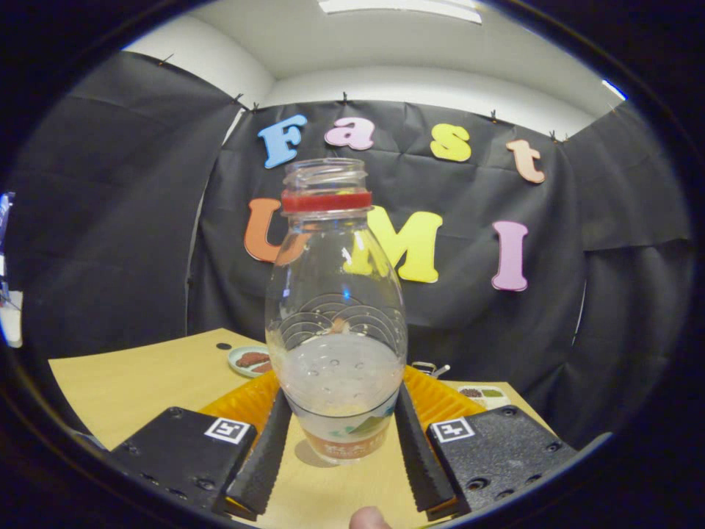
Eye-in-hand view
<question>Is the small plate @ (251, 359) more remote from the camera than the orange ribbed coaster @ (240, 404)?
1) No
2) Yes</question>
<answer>2)</answer>
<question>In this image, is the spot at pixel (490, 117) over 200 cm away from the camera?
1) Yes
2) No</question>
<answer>2)</answer>
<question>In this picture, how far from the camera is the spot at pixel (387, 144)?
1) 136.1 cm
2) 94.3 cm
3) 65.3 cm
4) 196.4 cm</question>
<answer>2)</answer>
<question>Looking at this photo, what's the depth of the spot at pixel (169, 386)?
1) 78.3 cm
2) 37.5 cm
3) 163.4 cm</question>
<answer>2)</answer>
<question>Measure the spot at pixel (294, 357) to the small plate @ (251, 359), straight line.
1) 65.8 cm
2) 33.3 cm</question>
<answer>1)</answer>
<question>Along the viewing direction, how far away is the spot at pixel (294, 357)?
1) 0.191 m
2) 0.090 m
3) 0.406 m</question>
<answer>2)</answer>
